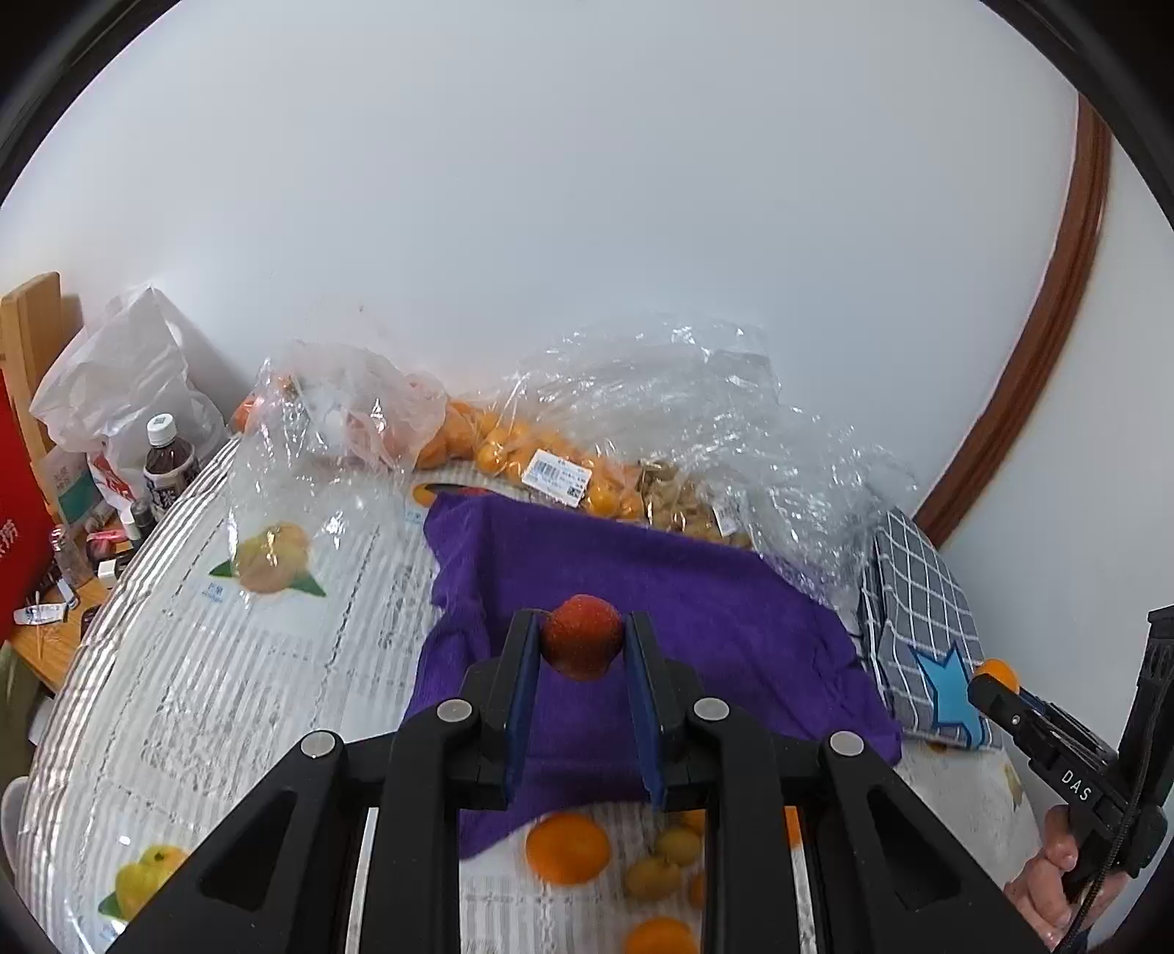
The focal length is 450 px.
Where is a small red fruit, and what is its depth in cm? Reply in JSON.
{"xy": [585, 630], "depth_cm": 11.5}
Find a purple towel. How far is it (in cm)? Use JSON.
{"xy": [764, 647], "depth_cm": 35.0}
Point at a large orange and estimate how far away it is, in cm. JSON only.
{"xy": [569, 849], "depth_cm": 16.4}
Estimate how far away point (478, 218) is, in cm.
36.1
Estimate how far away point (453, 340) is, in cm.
43.5
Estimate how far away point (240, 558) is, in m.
0.23
